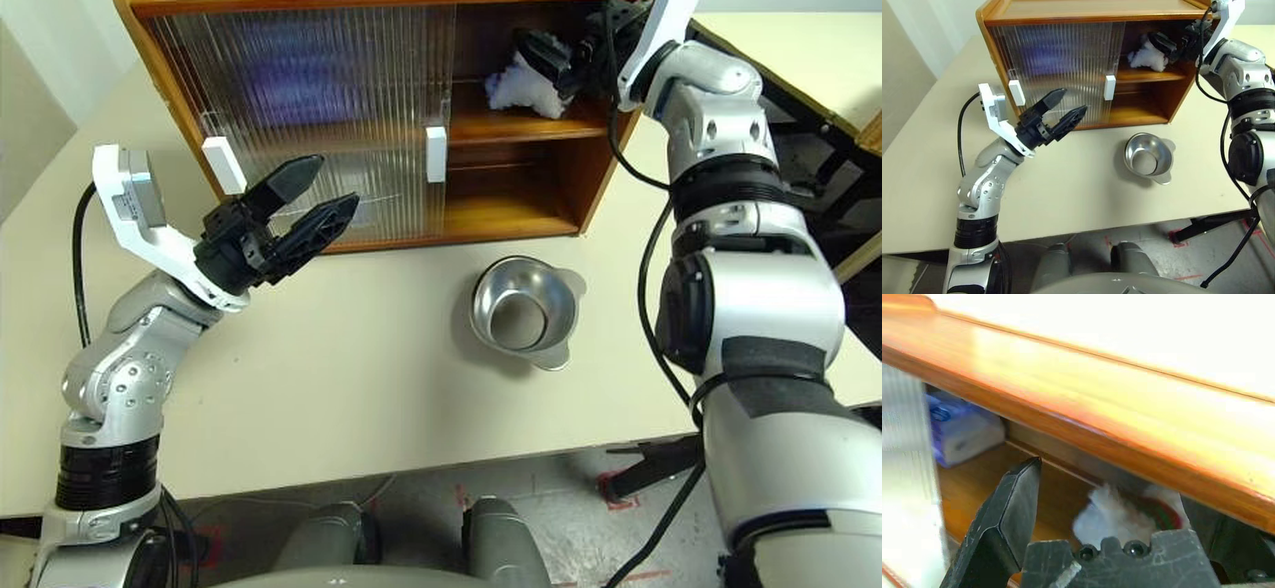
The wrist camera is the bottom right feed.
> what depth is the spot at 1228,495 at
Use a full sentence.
From where the picture was taken, the spot at 1228,495 is about 7.1 centimetres away.
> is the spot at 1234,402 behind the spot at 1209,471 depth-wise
yep
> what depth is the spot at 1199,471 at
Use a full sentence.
The camera is separated from the spot at 1199,471 by 7.3 centimetres.
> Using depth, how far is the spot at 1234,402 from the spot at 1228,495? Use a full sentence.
The real-world distance between the spot at 1234,402 and the spot at 1228,495 is approximately 7.3 centimetres.
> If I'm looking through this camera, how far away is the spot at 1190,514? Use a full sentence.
From the look of it, the spot at 1190,514 is 9.7 centimetres from the camera.
